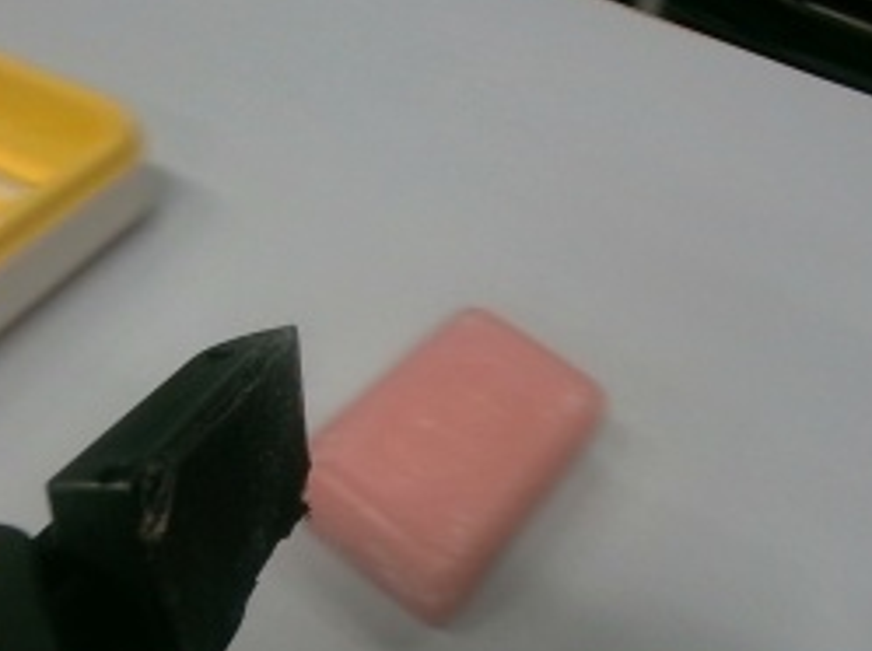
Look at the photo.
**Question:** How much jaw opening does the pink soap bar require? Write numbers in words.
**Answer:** five centimetres

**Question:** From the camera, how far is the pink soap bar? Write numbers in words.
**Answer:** nineteen centimetres

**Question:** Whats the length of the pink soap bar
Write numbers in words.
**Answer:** eight centimetres

